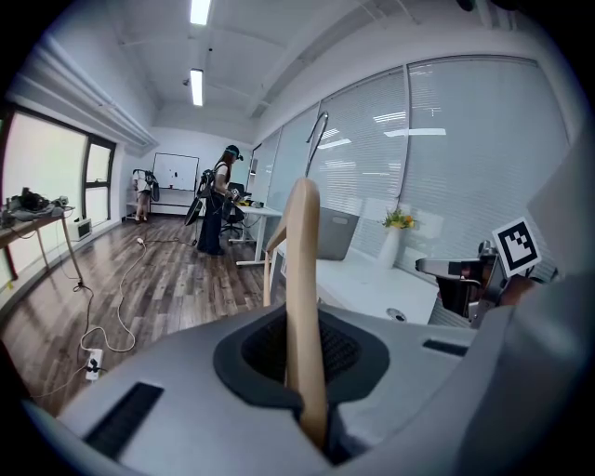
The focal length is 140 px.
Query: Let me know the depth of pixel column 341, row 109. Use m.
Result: 1.171
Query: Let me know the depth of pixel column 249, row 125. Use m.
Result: 3.686
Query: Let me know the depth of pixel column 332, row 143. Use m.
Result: 1.289
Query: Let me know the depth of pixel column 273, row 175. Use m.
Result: 2.424
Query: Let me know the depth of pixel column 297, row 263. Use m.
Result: 0.086
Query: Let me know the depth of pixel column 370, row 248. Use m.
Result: 0.952
